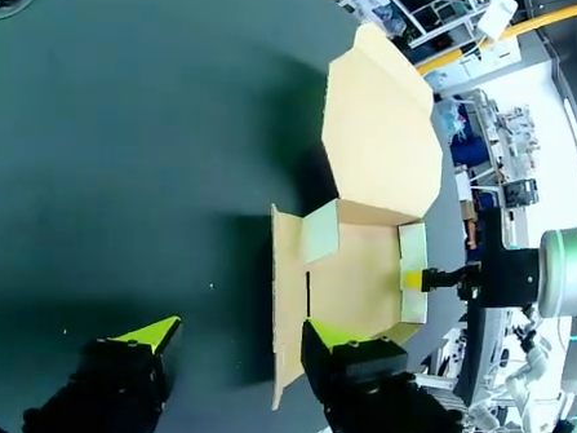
Camera distance of point <199, 331>?
A: 0.294 metres
B: 0.163 metres
B
I need the actual distance from point <217, 162> to point <137, 322>, not the on-screen one.
A: 0.269 metres
B: 0.574 metres
C: 0.126 metres
D: 1.226 metres
C
Along the viewing direction, how far away is point <137, 322>?
A: 0.093 metres
B: 0.138 metres
C: 0.204 metres
D: 0.302 metres
B
Is point <217, 162> more in the foreground than point <71, 208>?
A: Yes
B: No
B
Along the viewing direction, how far away is point <347, 119>?
A: 0.210 metres
B: 0.385 metres
C: 0.706 metres
A
Distance of point <368, 281> from the lens?
A: 1.407 metres
B: 3.091 metres
C: 0.292 metres
D: 0.641 metres
C
how far is it point <199, 331> to point <347, 119>
A: 0.195 metres
B: 0.400 metres
A
